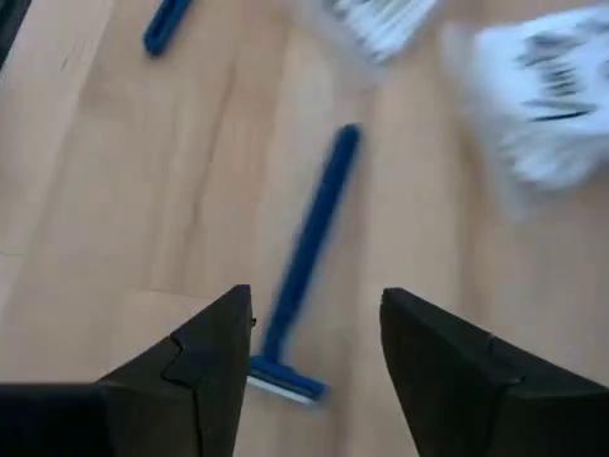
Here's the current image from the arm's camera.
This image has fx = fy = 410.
How far away does the spot at pixel x=608, y=194 sit from the point where this was shot? Roughly is fine. 0.18 m
How far away does the spot at pixel x=495, y=185 sit from the point where this was shot? Roughly is fine. 0.18 m
How far away does the spot at pixel x=222, y=361 sit from the point where this was shot? Roughly is fine. 0.07 m
How far away does the spot at pixel x=159, y=385 sit from the point where this was shot? Roughly is fine. 0.06 m
How far away does the spot at pixel x=352, y=413 sit from the point where this was shot? Roughly is fine. 0.15 m
How far away does the spot at pixel x=136, y=99 sit from the point where this was shot? Roughly is fine. 0.19 m
what is distance of the spot at pixel x=55, y=131 to the camera
Roughly is fine. 0.18 m
Estimate the true distance between the spot at pixel x=55, y=131 and the spot at pixel x=608, y=194. Roughly is fine. 0.24 m
